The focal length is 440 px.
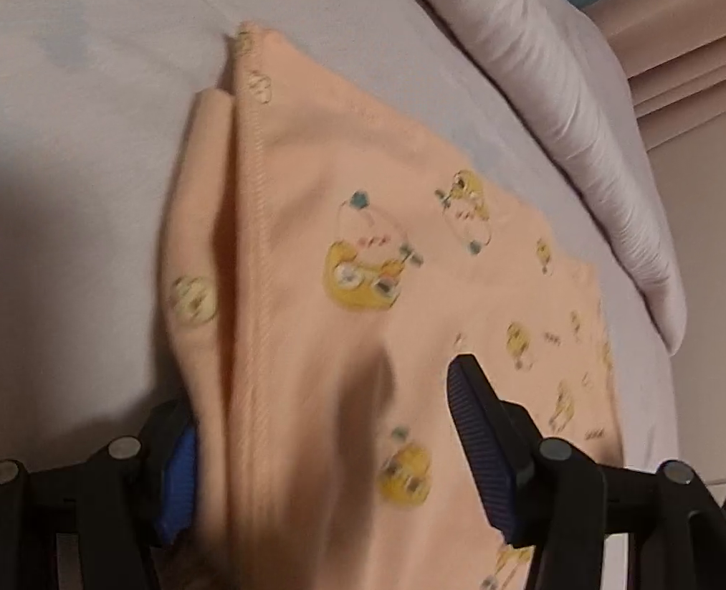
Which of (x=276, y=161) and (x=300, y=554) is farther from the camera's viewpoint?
(x=276, y=161)

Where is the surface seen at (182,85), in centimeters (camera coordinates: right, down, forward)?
(-5.3, -6.1, 11.2)

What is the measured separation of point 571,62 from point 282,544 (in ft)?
1.23

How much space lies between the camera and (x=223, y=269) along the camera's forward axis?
103 mm

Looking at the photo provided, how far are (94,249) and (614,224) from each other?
48.2 centimetres

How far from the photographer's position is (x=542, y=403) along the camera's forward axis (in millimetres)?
206

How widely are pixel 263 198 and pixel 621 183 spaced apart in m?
0.40

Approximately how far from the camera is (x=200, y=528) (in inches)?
3.17

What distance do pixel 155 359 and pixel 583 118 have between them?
36.3 centimetres

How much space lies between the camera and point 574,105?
0.31m

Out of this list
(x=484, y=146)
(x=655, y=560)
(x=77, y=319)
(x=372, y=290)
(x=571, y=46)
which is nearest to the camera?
(x=655, y=560)

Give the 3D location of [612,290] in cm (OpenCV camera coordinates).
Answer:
(27.5, 0.1, 43.4)

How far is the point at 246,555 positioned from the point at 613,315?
1.455ft

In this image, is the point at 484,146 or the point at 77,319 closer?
the point at 77,319

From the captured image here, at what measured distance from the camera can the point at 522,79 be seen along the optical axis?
0.29 m

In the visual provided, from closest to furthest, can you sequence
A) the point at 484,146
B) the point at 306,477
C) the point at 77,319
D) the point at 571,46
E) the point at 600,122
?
1. the point at 77,319
2. the point at 306,477
3. the point at 484,146
4. the point at 600,122
5. the point at 571,46

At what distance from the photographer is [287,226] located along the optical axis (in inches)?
4.63

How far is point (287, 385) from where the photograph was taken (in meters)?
0.10

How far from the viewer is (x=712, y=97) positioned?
36.41 inches

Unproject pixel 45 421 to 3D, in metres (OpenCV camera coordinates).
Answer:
(-0.063, 0.027, 0.069)

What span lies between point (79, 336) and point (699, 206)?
143.6cm

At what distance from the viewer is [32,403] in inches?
2.68

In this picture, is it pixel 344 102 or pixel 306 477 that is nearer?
pixel 306 477
